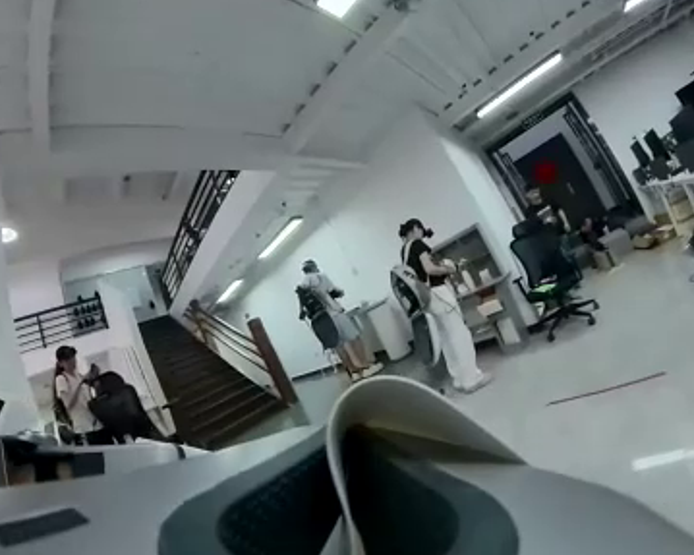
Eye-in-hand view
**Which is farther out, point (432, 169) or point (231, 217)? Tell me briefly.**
point (231, 217)

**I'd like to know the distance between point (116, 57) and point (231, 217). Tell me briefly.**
8.2 feet

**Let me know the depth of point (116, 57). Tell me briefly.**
Estimated at 4.0 feet.

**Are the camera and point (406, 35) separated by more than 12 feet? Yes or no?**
No

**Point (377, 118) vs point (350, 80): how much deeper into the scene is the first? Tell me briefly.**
About 3.4 feet.

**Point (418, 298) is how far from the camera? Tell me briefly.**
Close to 7.6 feet.

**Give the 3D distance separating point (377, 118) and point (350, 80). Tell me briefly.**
Looks like 3.7 feet.

